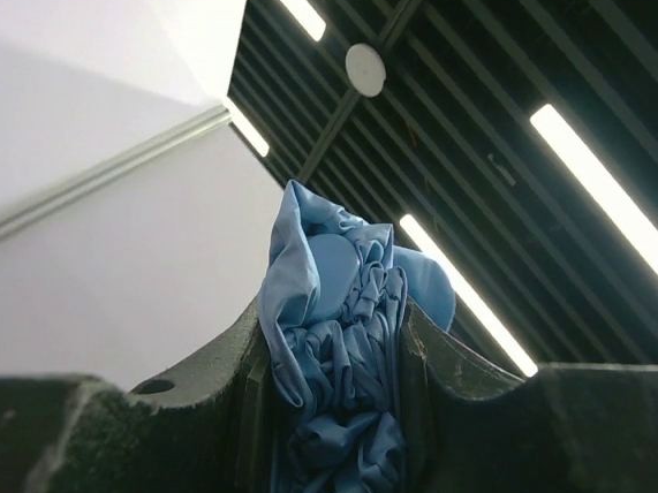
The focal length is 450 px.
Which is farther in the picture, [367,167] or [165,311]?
[367,167]

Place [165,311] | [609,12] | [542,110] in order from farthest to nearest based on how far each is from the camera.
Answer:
[542,110], [609,12], [165,311]

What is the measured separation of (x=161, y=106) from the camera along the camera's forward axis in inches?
31.91

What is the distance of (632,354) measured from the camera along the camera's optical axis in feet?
6.797

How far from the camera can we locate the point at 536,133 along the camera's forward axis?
1.692m

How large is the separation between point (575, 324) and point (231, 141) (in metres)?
1.960

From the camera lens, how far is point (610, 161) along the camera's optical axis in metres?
1.592

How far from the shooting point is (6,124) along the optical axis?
0.599 metres

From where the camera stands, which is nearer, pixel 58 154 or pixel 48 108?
pixel 48 108

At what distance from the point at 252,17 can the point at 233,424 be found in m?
2.590

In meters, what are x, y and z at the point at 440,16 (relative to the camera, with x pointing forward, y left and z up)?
(1.687, -0.425, 0.874)

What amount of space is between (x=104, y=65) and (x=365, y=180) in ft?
6.382

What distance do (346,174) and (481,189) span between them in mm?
806

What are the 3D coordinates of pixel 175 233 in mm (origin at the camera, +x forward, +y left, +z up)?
(866, 290, 25)

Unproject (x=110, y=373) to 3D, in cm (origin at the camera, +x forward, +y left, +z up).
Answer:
(75.7, 36.1, -21.0)

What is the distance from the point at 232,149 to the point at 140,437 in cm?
95.9

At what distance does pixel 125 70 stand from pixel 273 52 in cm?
185.6

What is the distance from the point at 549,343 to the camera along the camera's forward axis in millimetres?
2354

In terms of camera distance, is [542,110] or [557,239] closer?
[542,110]

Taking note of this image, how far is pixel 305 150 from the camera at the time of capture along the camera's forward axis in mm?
2637

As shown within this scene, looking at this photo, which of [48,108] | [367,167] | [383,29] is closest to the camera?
[48,108]

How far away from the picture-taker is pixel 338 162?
2.586 meters

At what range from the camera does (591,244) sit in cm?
186.2
